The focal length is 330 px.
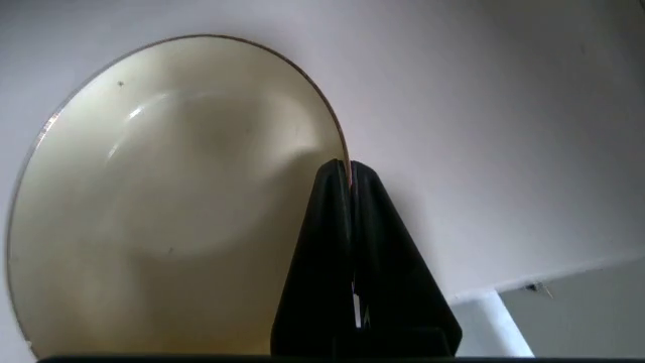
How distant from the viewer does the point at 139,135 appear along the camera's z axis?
0.188 metres

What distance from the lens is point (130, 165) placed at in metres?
0.184

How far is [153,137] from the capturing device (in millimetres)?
185

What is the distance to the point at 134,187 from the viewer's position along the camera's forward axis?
0.179 metres

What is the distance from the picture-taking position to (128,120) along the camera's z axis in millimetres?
188

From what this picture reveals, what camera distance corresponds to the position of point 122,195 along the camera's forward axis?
179 millimetres

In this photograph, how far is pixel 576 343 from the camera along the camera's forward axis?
0.273m

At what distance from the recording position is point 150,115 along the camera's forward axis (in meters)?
0.188
